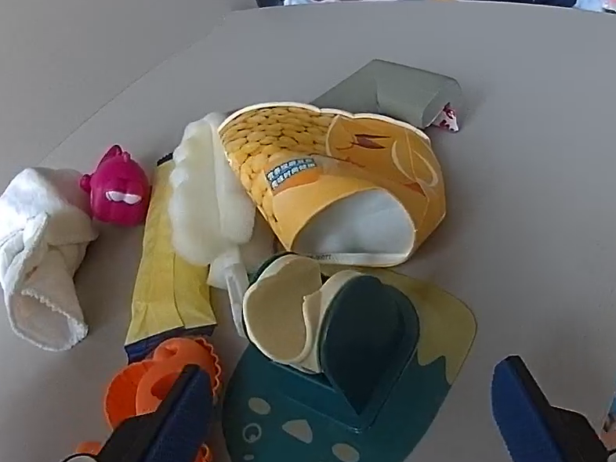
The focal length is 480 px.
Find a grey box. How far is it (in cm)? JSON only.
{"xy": [398, 88], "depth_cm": 23.0}
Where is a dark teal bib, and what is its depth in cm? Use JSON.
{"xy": [343, 449], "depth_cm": 14.8}
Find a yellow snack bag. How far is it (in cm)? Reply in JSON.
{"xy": [351, 182], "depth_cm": 15.5}
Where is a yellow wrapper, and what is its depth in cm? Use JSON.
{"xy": [163, 284], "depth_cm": 19.7}
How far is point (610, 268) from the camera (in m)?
0.164
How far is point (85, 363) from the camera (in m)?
0.205
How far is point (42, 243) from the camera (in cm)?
21.1
